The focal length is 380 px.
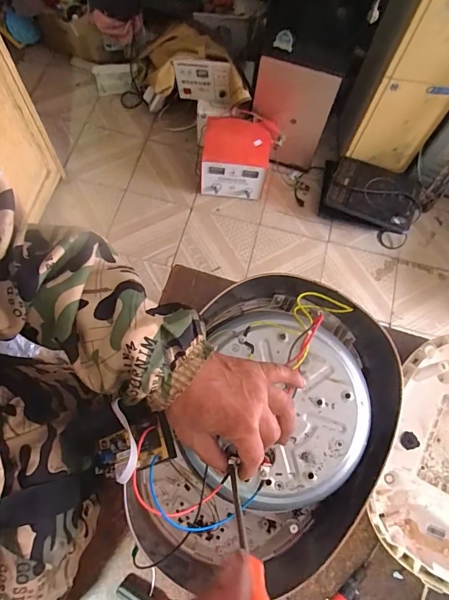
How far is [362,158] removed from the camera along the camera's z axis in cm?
161.7

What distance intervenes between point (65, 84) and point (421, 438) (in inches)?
66.13

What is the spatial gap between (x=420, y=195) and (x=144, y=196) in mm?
1107

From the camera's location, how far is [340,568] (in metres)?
0.502

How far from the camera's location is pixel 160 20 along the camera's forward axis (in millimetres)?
1422

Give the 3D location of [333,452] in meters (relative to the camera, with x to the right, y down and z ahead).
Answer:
(0.113, 0.162, 0.390)

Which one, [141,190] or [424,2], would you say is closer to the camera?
[424,2]

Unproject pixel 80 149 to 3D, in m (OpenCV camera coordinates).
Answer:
(-0.639, -0.647, 1.686)

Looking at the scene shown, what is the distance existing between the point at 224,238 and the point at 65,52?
3.110ft

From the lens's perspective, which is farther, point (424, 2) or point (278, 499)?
point (424, 2)

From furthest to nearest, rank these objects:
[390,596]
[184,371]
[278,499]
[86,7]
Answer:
[86,7] → [390,596] → [278,499] → [184,371]

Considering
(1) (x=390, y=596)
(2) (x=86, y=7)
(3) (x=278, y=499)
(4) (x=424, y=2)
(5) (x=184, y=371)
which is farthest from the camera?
(2) (x=86, y=7)

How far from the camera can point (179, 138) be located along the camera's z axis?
1.638 metres

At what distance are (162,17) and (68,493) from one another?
158.2cm

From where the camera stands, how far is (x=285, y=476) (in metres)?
0.383

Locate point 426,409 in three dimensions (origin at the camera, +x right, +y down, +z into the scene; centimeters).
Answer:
(30.1, 16.9, 57.4)

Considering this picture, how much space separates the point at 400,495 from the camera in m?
0.528

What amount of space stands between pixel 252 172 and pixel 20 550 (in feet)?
4.431

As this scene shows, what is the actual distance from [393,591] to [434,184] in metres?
1.452

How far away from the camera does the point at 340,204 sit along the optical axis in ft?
5.099

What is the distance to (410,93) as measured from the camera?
1345 millimetres

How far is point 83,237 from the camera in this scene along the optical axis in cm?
34.6

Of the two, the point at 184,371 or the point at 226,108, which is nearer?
the point at 184,371
